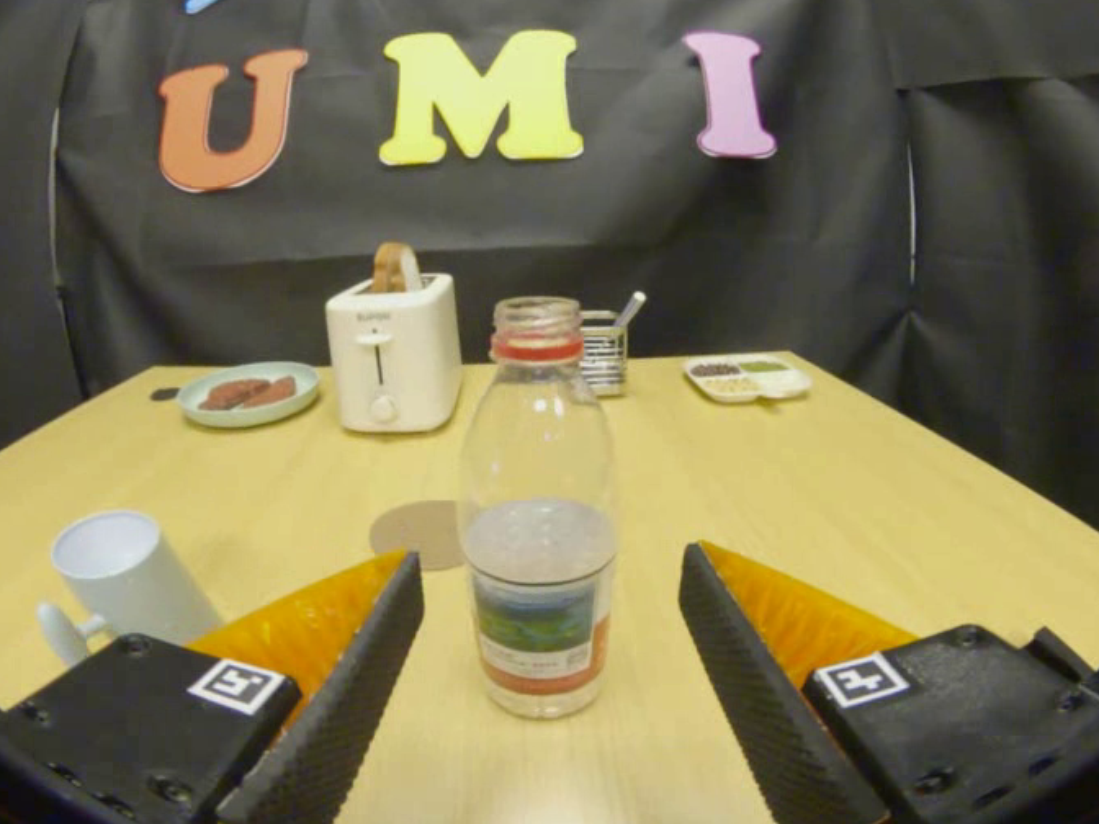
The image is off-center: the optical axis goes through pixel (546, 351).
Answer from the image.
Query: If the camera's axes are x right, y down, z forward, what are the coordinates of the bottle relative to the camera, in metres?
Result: (-0.004, 0.041, 0.166)
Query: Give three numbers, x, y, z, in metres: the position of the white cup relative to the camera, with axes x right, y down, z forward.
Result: (-0.204, 0.120, 0.173)
